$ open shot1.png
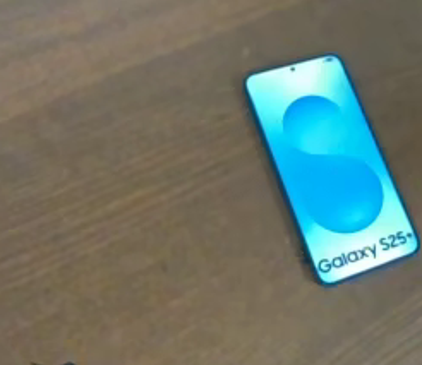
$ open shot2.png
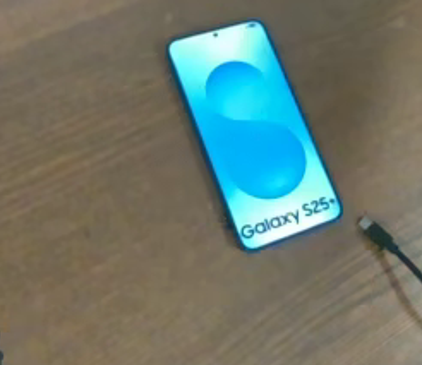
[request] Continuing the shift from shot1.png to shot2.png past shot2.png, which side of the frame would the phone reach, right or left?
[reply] Left.
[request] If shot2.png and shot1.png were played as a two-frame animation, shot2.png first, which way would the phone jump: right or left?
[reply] Right.
